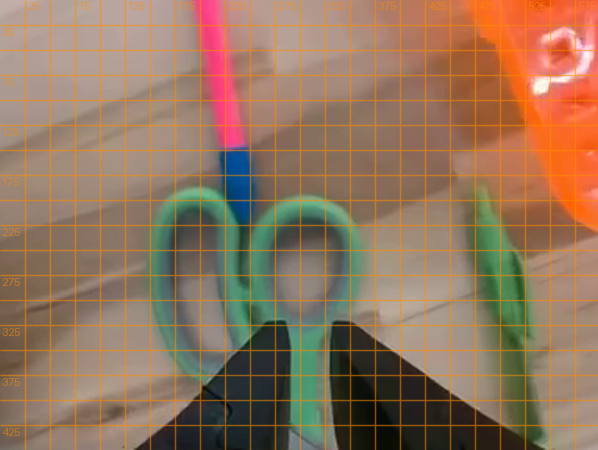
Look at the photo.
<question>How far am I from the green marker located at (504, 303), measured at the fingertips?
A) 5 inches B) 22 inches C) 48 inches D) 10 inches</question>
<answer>A</answer>
